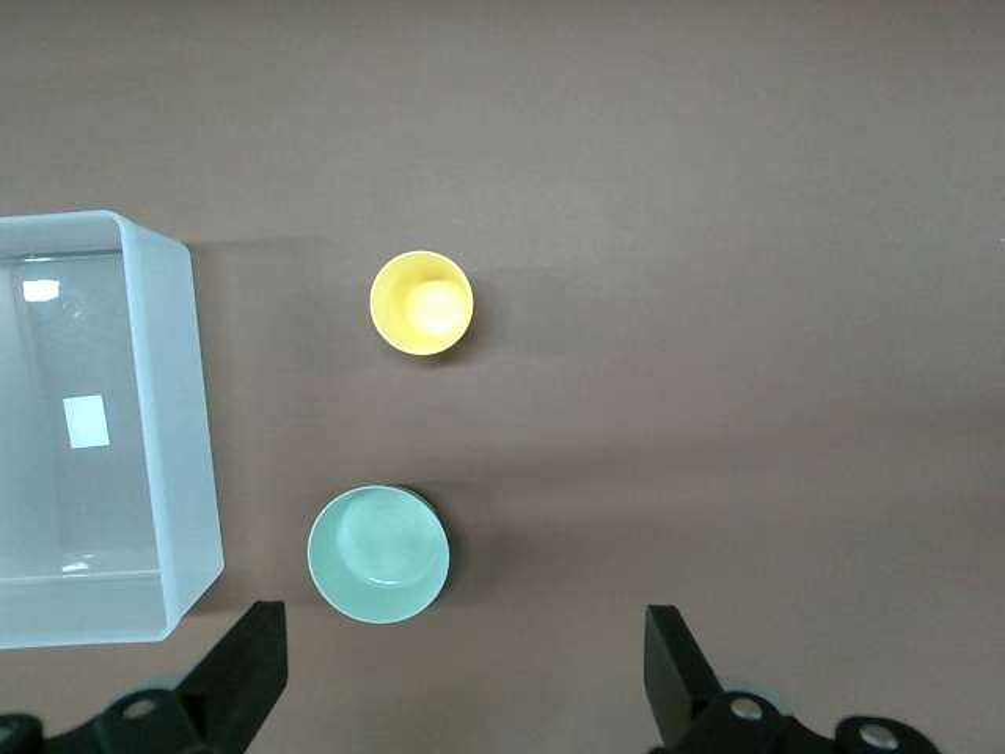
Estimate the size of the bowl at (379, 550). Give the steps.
True size ≈ 12.3 cm
Edge pixels: (308, 554), (448, 554)
Apparent size = 448 - 308 = 140 px
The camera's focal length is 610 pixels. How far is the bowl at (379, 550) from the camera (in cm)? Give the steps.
Distance from the camera = focal length * true size / apparent size = 610 * 12.3 / 140 = 53.6 cm
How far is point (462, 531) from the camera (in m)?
0.564
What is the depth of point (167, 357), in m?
0.484
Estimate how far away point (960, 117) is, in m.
0.510
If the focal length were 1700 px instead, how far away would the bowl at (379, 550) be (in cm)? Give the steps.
Distance from the camera = focal length * true size / apparent size = 1700 * 12.3 / 140 = 149.4 cm
